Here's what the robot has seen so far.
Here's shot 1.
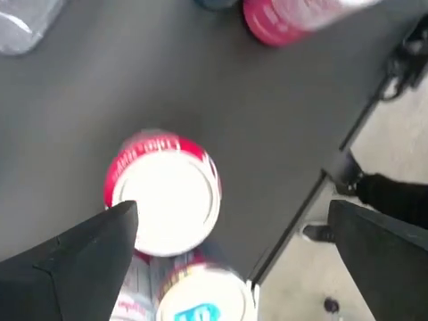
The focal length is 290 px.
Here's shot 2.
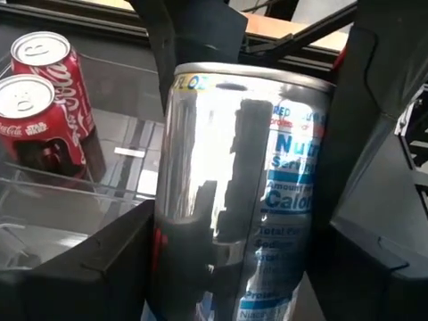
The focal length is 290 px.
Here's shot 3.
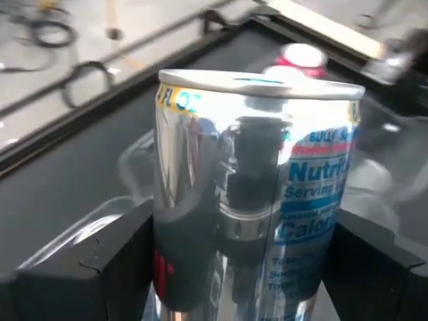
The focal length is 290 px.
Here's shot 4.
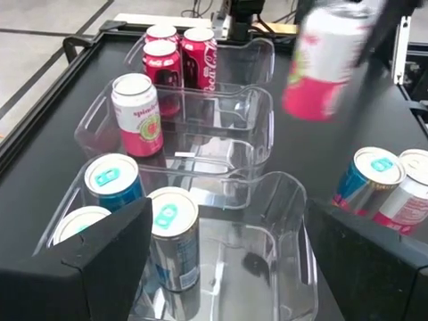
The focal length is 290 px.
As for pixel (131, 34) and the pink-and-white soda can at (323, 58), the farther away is pixel (131, 34).
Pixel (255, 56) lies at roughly 24 in from the camera.
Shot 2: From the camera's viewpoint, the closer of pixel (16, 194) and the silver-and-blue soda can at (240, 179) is the silver-and-blue soda can at (240, 179).
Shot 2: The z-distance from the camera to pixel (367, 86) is 3 in.
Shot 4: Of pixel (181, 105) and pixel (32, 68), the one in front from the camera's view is pixel (181, 105).
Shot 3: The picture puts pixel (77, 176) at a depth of 16 in.
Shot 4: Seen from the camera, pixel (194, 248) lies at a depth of 11 in.
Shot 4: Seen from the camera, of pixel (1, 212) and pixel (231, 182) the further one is pixel (1, 212).
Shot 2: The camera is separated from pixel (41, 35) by 12 in.
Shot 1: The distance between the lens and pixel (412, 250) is 3 in.
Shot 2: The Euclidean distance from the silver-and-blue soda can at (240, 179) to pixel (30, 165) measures 11 in.
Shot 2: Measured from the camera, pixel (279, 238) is 3 in away.
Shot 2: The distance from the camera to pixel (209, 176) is 3 in.
